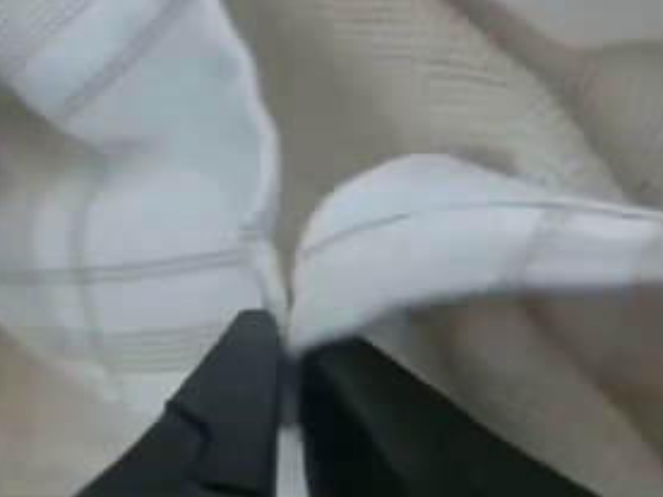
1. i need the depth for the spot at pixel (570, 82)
118 millimetres.
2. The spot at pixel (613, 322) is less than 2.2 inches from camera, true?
No.
